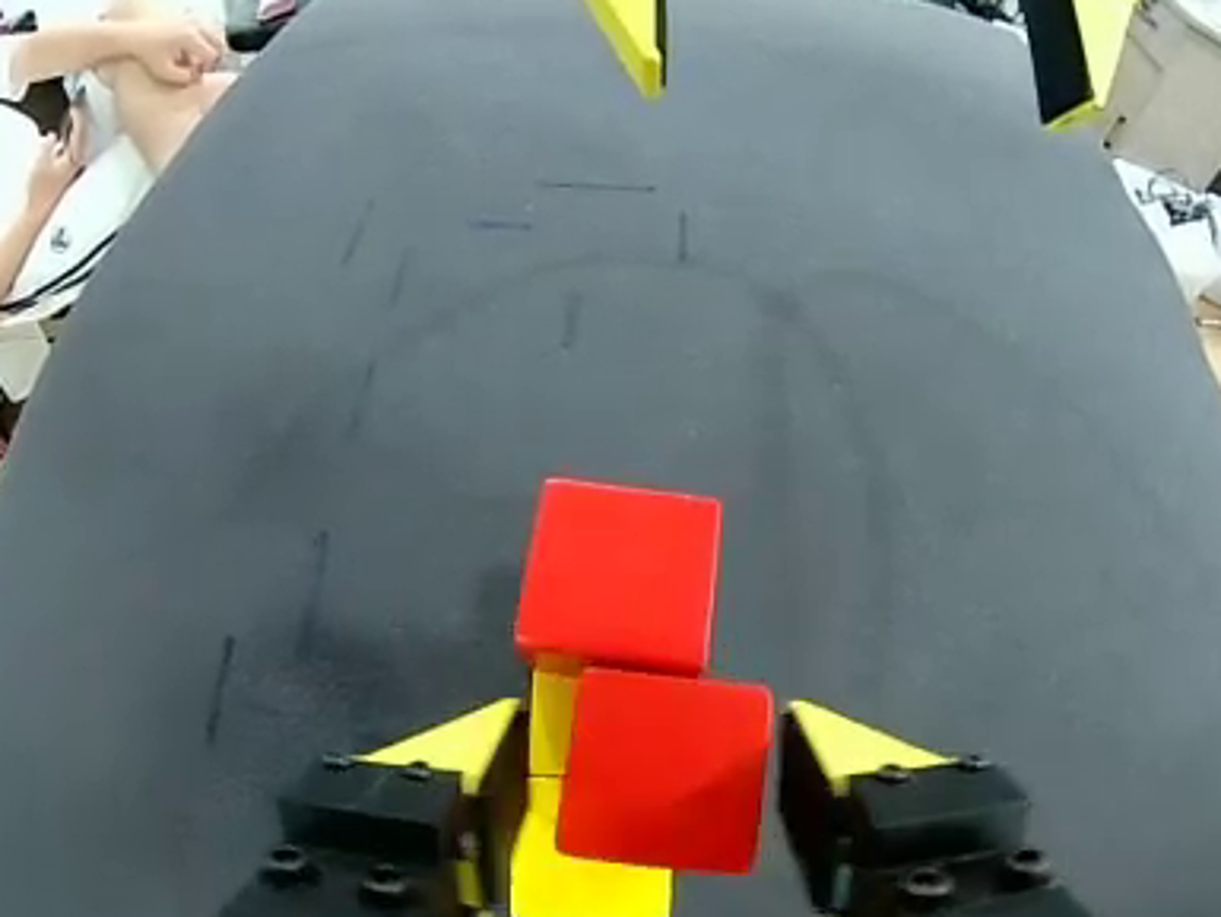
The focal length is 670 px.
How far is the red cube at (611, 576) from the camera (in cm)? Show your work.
Real span ≈ 3.1 cm
Opposite edges: (528, 569), (715, 586)
Apparent span = √((715 - 528)² + (586 - 569)²) = 188 px
Distance = focal length × real span / apparent span = 670 × 3.1 / 188 = 11.0 cm
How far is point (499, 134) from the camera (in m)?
0.34
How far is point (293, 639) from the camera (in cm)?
20.8
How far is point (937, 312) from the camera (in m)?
0.30
